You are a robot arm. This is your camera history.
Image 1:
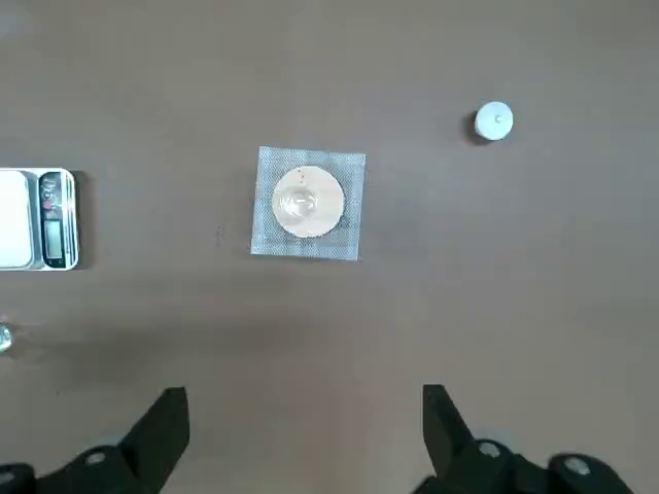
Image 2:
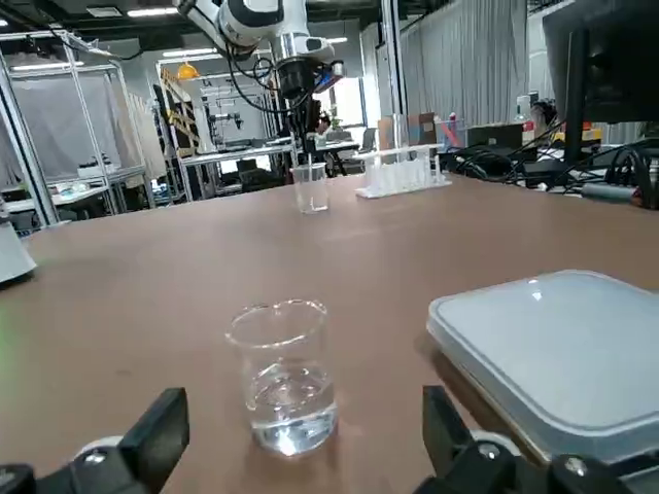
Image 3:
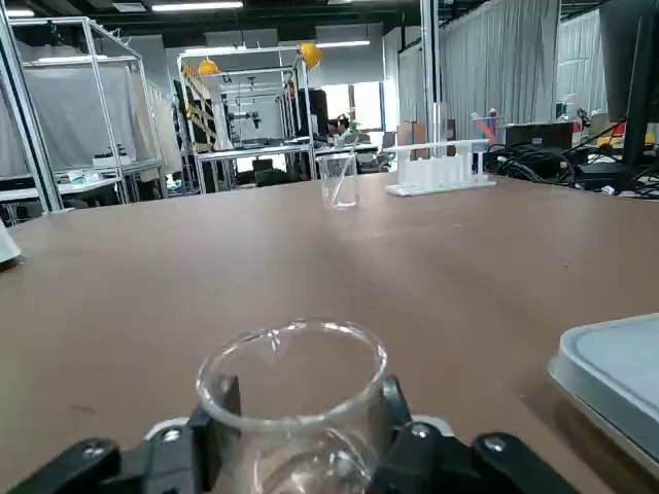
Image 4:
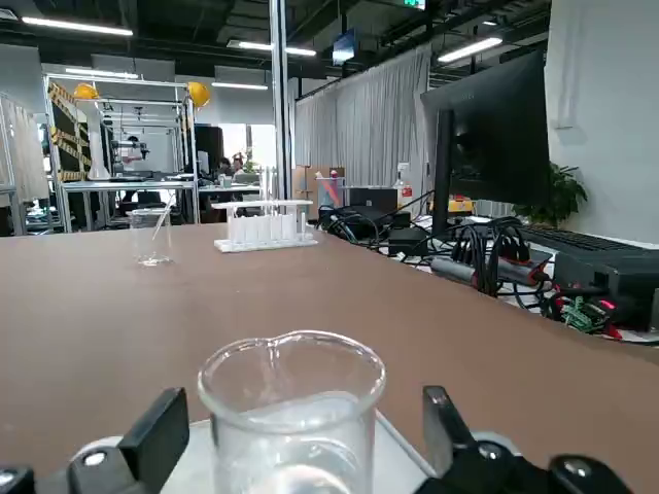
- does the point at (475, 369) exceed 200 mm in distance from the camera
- yes
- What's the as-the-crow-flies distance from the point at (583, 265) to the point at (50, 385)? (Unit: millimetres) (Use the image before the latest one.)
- about 437 mm
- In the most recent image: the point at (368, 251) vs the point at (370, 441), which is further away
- the point at (368, 251)
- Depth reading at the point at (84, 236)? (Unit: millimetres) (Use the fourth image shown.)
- about 1084 mm
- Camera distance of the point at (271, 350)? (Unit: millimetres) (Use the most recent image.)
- about 206 mm
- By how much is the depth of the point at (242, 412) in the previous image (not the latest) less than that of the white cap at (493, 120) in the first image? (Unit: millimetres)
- 399 mm
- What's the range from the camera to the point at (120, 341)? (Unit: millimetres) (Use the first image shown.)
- about 608 mm
